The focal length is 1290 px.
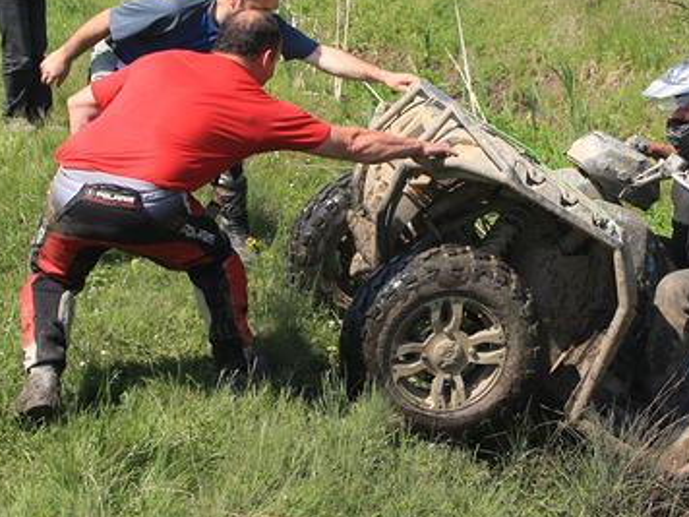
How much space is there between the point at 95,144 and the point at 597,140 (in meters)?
2.09

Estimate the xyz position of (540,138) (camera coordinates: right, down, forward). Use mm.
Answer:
(1672, -1020, 10898)

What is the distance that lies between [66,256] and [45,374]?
0.48m

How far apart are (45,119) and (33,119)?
87mm

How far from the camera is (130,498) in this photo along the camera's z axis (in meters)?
4.95

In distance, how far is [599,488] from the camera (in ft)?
17.1

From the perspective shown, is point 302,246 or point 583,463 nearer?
point 583,463

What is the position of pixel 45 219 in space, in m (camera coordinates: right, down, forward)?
(-1.24, -0.17, 5.53)

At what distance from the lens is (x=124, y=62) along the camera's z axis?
22.1 feet

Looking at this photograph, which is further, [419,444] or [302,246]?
[302,246]

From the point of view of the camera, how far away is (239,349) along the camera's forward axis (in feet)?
18.6

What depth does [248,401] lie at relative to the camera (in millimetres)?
5550

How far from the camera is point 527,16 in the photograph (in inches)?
560

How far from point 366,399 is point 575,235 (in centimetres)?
110

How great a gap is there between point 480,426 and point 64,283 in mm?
1794

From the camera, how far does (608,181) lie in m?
5.49

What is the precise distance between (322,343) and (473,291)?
146 cm

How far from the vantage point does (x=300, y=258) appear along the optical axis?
260 inches

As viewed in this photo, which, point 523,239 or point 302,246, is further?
point 302,246

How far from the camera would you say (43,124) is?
964 cm

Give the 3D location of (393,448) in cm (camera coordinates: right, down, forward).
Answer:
(20, 77, 532)
